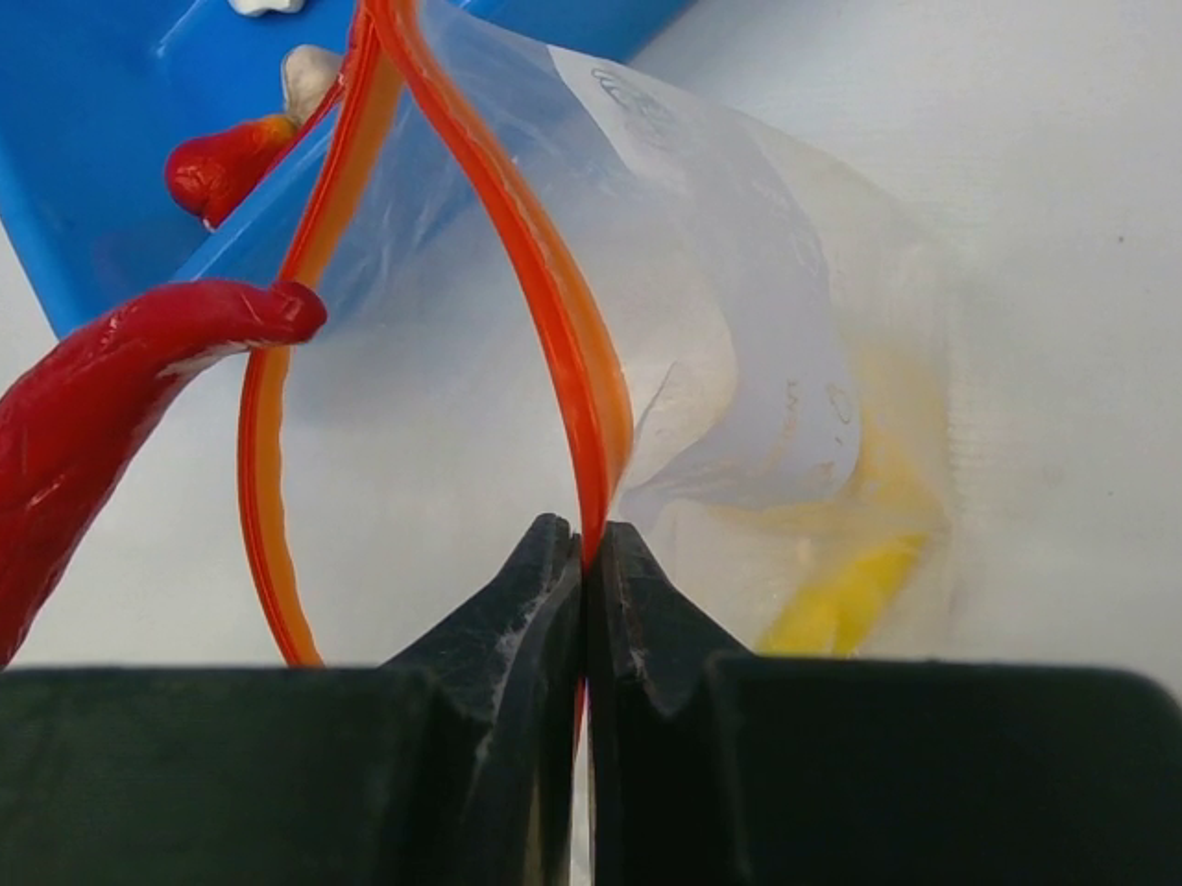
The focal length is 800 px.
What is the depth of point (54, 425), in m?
0.157
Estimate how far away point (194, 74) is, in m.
0.497
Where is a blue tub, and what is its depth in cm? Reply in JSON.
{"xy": [84, 82], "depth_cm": 45.2}
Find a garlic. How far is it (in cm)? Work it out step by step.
Position in the image: (313, 65)
Endpoints: (284, 108), (322, 49)
Size in the image = sqrt((322 - 284)**2 + (108 - 49)**2) = 70 px
Actual size ~ 3.6 cm
Distance = focal length * actual size / size in the image = 800 * 3.6 / 70 = 41.1 cm
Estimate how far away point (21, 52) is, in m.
0.422
